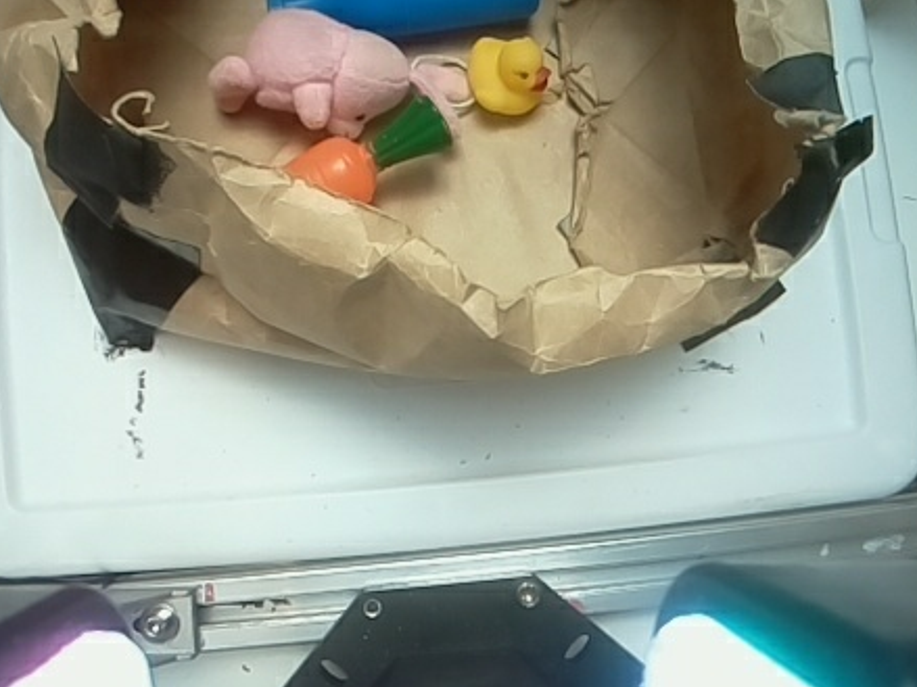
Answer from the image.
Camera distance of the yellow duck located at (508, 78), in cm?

27.0

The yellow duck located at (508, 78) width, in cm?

3.2

